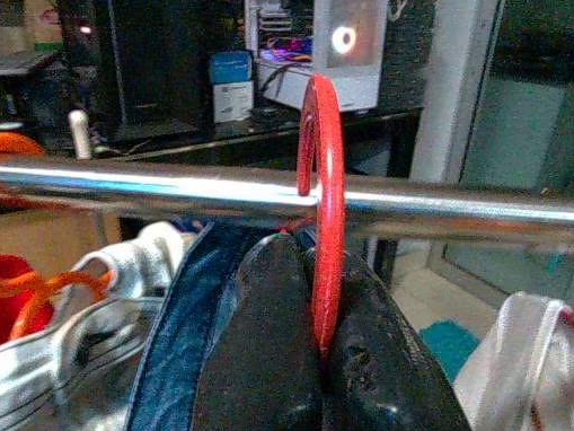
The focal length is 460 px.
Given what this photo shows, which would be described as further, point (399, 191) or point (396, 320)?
point (399, 191)

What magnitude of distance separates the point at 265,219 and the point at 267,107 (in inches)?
37.28

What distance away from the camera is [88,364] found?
8.64 inches

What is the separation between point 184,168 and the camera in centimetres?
16.9

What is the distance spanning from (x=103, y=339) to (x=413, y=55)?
3.461ft

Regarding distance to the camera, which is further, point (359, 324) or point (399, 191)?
point (399, 191)

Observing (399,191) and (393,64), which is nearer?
(399,191)

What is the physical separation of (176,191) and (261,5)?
114.7 cm

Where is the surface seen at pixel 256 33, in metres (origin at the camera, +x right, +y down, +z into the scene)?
(-0.079, -0.466, 1.170)

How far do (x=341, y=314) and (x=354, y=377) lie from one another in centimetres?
1.1

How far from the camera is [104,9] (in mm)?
774

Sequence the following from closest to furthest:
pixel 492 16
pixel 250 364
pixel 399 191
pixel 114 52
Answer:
pixel 250 364
pixel 399 191
pixel 114 52
pixel 492 16

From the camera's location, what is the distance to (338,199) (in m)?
0.069

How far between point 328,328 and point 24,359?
0.613 ft

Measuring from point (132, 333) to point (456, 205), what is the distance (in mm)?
173

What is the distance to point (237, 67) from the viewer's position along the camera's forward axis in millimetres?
998

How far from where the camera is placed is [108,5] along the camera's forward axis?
776 millimetres

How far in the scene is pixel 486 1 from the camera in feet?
4.080

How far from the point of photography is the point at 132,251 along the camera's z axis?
0.899 feet

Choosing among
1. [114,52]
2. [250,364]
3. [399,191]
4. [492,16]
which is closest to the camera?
[250,364]

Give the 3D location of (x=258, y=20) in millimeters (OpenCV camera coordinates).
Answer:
(-74, -504, 1187)

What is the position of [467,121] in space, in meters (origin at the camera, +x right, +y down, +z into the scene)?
(0.523, -0.273, 1.349)

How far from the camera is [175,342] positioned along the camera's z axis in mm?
206
